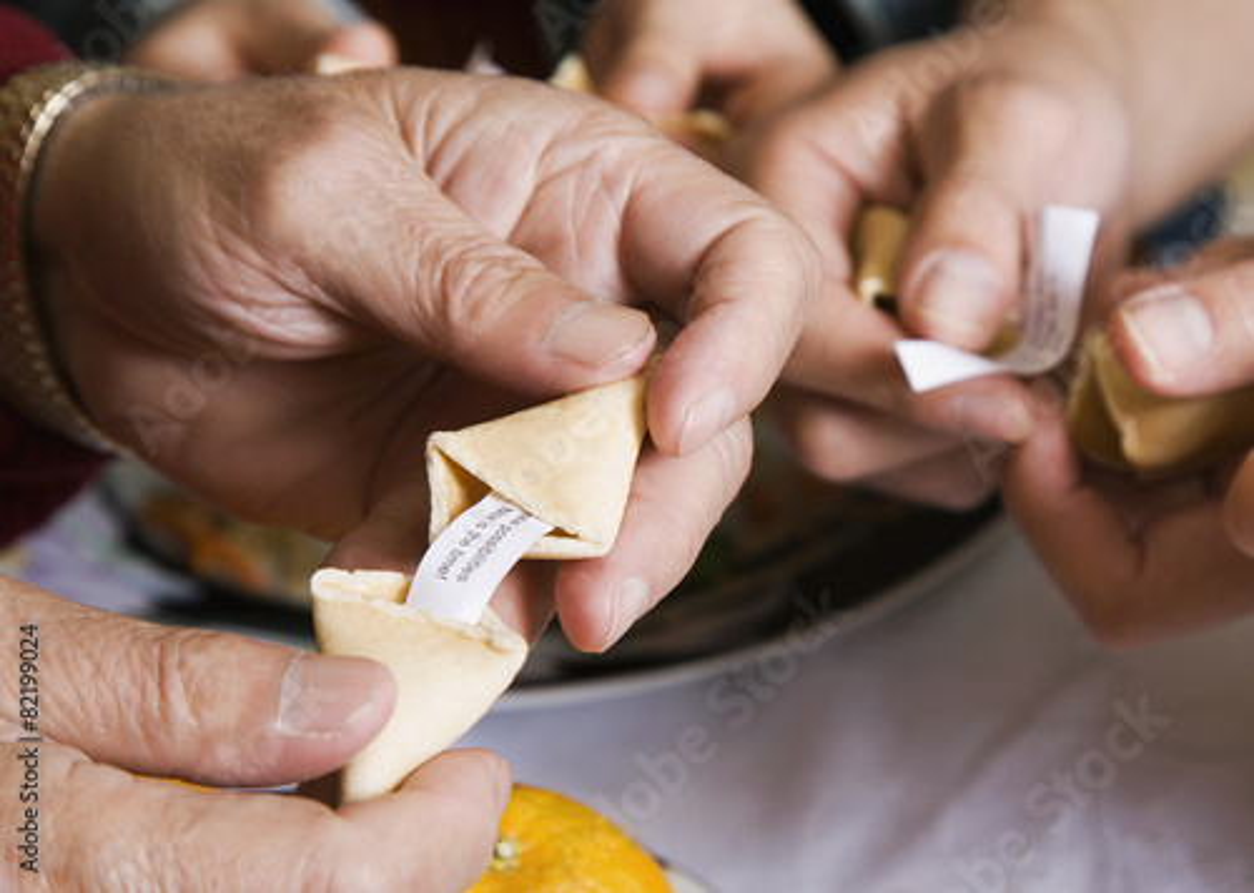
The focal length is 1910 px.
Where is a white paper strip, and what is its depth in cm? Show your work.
Position in the image: (1037, 307)
Opposite edges: (916, 390), (1099, 219)
Size in pixels = √((1099 − 916)² + (390 − 219)²) = 250 px
Real size ≈ 4.2 cm
Distance = focal length × real size ÷ size in pixels = 1910 × 4.2 ÷ 250 = 32.1 cm
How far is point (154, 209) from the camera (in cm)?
29.1
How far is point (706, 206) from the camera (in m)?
0.265
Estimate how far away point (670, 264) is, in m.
0.271
